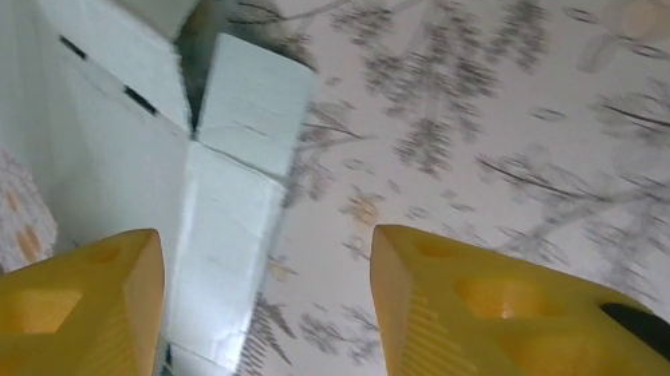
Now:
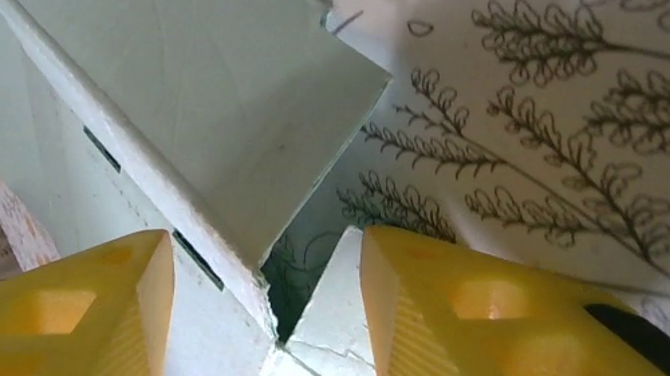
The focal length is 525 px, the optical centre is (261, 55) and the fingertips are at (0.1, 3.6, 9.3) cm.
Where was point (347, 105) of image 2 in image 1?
out of view
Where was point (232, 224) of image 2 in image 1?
[159, 23]
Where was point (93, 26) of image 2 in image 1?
out of view
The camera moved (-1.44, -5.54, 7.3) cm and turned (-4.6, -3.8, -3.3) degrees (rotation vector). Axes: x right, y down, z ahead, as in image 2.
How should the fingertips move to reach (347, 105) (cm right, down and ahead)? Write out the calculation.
Match in image 1: out of view, so can't triangulate
Depth by eye ≈ 8.5 cm
Right of the camera = (x − centre x) × depth / focal length = (347 − 261) × 8.5 / 525 = 1.4 cm
Down from the camera = (y − centre y) × depth / focal length = (105 − 55) × 8.5 / 525 = 0.8 cm
Offset = (right, down, depth) − fingertips = (1.4, 0.8, 8.5) − (0.1, 3.6, 9.3) = (1.3, -2.8, -0.8) cm
Between the fingers? no
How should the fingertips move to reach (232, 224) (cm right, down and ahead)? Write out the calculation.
Match in image 1: (159, 23)
Lens distortion: small
Corrected for the turn = (159, 23) rotated by (4.6, 3.8, 3.3) degrees = (197, -24)
Disparity in y = -24 − 224 = -248 px
Pixels from centre = -24 − 55 = -79 px
Depth = (focal length × move down − pixels from centre × move ahead) / disparity = (525 × (-5.54) − (-79) × 7.3) / (-248) = (-2908.5 − (-576.7)) / (-248) = -2331.8 / (-248) = 9.4 cm
Right of the camera = (x − centre x) × depth / focal length = (232 − 261) × 9.4 / 525 = -0.5 cm
Down from the camera = (y − centre y) × depth / focal length = (224 − 55) × 9.4 / 525 = 3.0 cm
Offset = (right, down, depth) − fingertips = (-0.5, 3.0, 9.4) − (0.1, 3.6, 9.3) = (-0.6, -0.6, 0.1) cm
Between the fingers? yes
